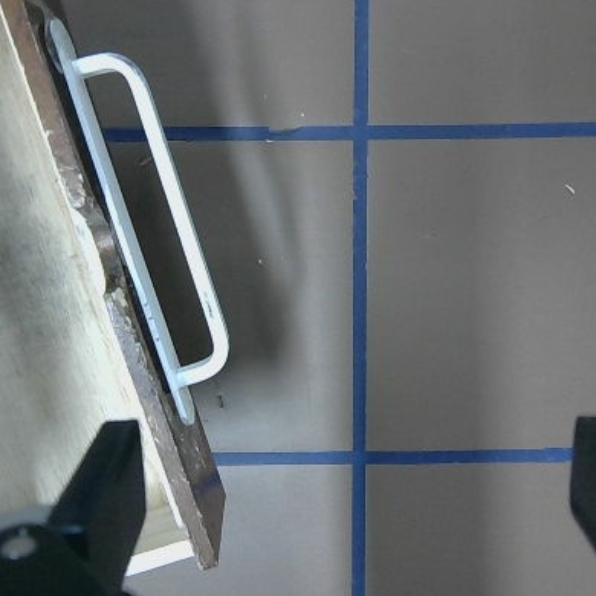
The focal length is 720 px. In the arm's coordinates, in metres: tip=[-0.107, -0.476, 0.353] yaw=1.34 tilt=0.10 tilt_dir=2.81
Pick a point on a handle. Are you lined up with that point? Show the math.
Handle: at (77, 68)
Spot straight below the gripper: (329, 263)
Gap right in the picture ≈ -0.119 m
Gap up in the picture ≈ 0.111 m
Picture right, in the arm's axes = (cos(yaw), sin(yaw)) = (cos(1.34), sin(1.34)) = (0.229, 0.973)
Picture up, in the arm's axes = (-sin(yaw), cos(yaw)) = (-0.973, 0.229)
Move = gap right × picture right + gap up × picture up = -0.119 × (0.229, 0.973) + 0.111 × (-0.973, 0.229) = (-0.135, -0.090) m
Goal = tip + move = (-0.107, -0.476) + (-0.135, -0.090) = (-0.242, -0.566) m
Distance to move = √((-0.135)² + (-0.090)²) = 0.162 m
Lined up (within 0.02 m)? 0.162 ≥ 0.02, so no
